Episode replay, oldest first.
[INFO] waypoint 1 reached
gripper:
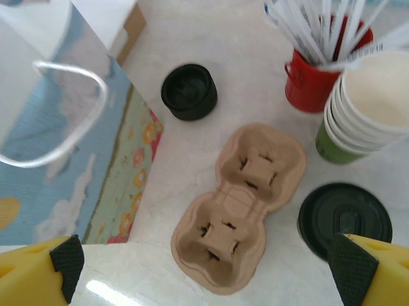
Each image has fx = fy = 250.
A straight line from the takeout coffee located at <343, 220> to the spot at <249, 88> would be 0.279 m long.
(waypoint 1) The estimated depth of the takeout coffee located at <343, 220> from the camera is 0.256 m.
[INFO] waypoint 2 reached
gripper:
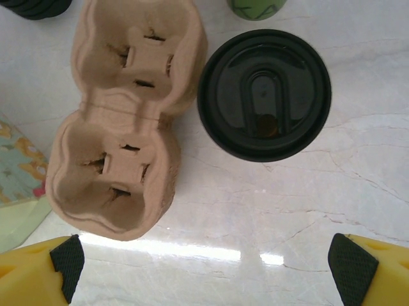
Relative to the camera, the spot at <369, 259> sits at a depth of 0.071 m.
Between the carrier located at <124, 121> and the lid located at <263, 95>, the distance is 0.112 m.
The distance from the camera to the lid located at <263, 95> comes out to 0.160 m.
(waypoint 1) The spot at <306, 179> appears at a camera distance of 0.388 m.
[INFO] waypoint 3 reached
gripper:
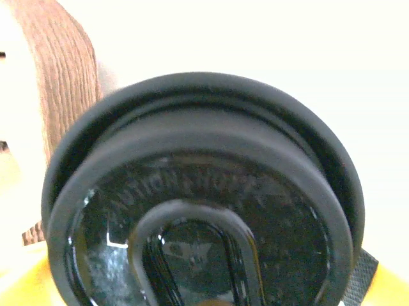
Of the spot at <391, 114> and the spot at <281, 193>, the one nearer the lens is the spot at <281, 193>.
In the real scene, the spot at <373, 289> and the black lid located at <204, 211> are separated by 0.056 m, point to point.
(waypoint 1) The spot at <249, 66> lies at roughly 0.470 m from the camera.
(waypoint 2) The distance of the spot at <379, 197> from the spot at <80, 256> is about 0.290 m.
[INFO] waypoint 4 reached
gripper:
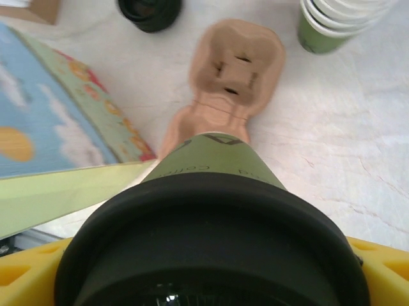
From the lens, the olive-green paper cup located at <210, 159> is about 0.091 m away.
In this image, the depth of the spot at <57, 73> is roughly 0.315 m.
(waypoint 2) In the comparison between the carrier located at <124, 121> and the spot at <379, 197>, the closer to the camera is the carrier located at <124, 121>.
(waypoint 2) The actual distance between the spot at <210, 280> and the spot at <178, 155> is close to 0.160 m.
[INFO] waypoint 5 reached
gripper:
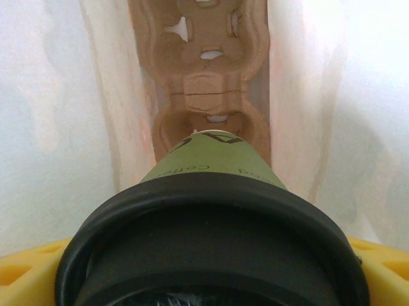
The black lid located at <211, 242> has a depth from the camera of 0.054 m.
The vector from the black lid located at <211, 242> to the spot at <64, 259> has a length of 0.042 m.
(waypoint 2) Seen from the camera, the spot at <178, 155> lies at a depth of 0.233 m.
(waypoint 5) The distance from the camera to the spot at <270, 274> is 0.051 m.
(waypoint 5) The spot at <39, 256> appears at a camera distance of 0.073 m.
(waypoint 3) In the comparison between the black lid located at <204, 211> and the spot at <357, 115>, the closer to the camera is the black lid located at <204, 211>.
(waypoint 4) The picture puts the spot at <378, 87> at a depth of 0.343 m.
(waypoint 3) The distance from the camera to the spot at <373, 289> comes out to 0.070 m.
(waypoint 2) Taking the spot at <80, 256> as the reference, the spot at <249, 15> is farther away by 0.156 m.
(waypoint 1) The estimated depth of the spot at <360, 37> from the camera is 0.330 m.
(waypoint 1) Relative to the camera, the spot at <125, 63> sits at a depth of 0.527 m.
